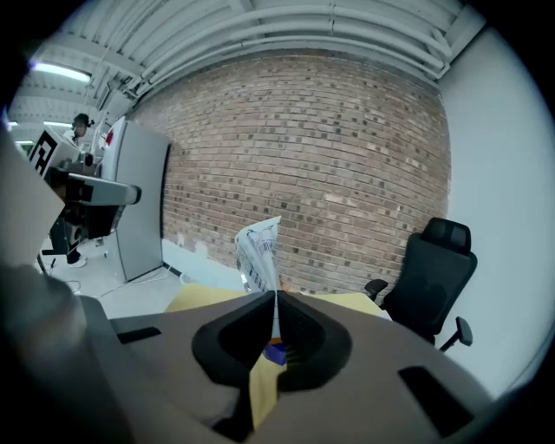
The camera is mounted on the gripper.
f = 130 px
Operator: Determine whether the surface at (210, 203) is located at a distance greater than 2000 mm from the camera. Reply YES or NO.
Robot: NO
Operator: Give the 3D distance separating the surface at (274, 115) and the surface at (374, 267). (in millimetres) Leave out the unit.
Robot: 1339
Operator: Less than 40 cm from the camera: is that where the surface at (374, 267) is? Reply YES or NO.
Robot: NO
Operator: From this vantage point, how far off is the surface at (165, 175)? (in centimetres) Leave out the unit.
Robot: 112.8
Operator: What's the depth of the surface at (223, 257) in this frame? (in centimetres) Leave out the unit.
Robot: 108.8
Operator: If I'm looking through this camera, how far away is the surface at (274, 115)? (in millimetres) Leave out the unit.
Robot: 798
